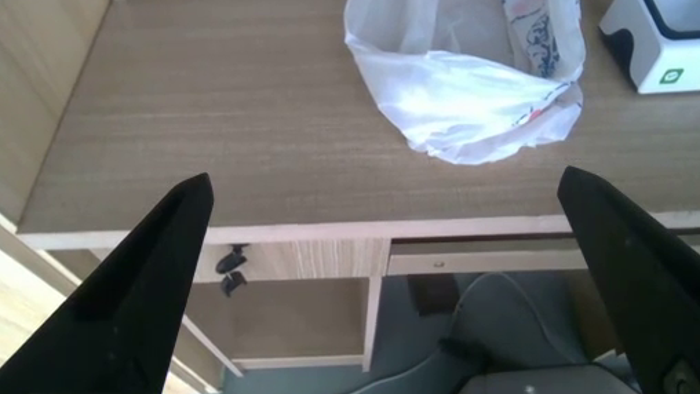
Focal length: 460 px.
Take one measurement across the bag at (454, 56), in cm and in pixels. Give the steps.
Real size ~ 20.0 cm
Edges: (354, 56), (584, 56)
Apparent size = 584 - 354 = 230 px
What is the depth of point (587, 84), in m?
0.477
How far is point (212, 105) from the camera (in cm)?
45.7
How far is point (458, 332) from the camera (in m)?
1.045
